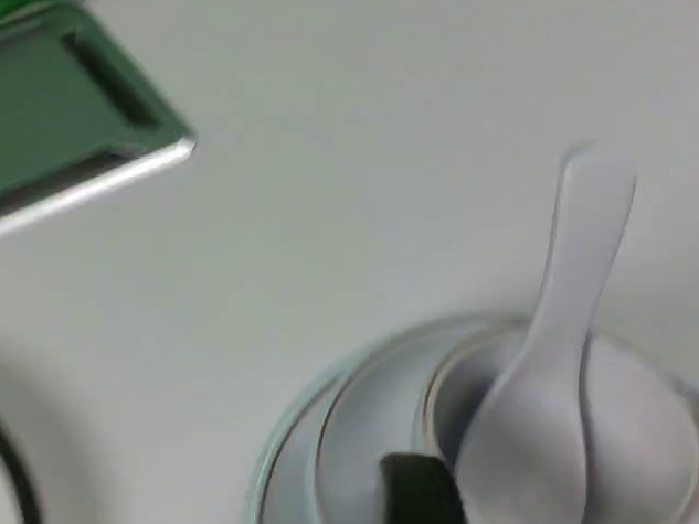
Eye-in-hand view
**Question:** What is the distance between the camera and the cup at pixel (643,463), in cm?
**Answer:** That's 29.1 cm.

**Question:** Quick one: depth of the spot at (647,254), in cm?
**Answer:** Its depth is about 42.4 cm.

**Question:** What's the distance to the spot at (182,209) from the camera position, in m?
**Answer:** Close to 0.413 m.

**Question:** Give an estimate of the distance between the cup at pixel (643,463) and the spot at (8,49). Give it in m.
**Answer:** ~0.331 m

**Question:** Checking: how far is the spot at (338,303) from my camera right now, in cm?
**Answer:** Estimated at 39.5 cm.

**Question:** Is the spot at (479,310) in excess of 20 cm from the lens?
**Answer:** yep

